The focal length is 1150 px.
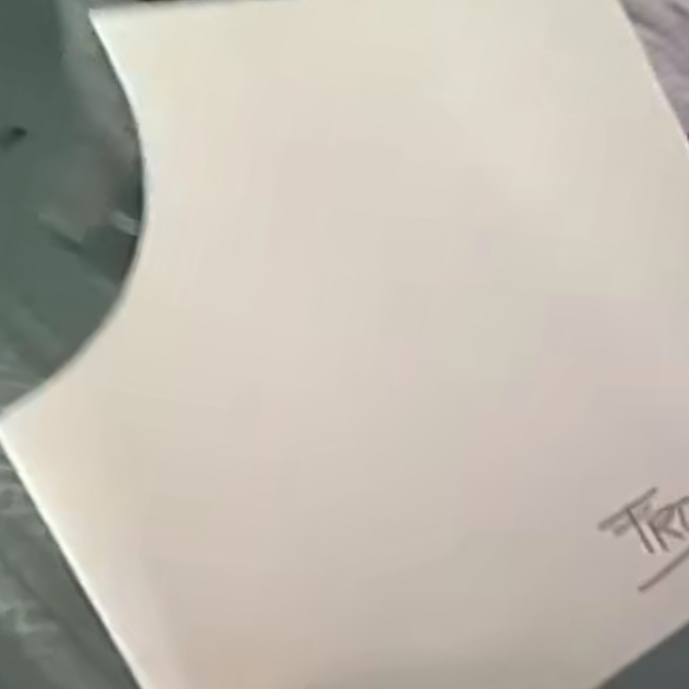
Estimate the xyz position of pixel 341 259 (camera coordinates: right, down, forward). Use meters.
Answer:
(-0.001, -0.034, 0.462)

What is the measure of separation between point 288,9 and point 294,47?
0.048ft

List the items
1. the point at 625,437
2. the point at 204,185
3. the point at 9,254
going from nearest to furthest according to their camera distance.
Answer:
the point at 204,185 → the point at 625,437 → the point at 9,254

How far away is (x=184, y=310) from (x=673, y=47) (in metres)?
0.968

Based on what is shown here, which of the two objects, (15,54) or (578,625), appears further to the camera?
(15,54)

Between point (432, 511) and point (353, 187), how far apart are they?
5.30 inches

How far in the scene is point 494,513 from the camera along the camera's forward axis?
18.60 inches

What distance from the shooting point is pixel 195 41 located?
42.6 centimetres

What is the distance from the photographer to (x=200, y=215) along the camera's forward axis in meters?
0.433

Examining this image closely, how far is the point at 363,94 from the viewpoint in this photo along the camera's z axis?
44.9 centimetres

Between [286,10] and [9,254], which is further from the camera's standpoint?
[9,254]

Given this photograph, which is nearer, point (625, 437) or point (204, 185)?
point (204, 185)

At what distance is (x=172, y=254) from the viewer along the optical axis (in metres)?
0.428

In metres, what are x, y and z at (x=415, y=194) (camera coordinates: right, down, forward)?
(0.029, -0.061, 0.463)

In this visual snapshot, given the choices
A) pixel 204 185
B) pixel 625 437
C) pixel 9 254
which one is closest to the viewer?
pixel 204 185

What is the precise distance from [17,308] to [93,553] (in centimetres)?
146.7

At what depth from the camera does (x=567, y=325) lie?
48.5 cm

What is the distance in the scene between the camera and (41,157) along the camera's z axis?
1927 mm

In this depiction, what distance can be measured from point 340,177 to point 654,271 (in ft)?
0.465

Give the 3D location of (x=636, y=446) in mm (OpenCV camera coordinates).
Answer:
(123, 43, 482)

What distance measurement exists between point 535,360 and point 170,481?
159 millimetres

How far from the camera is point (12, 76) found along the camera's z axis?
1.961 m

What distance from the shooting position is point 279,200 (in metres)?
0.448
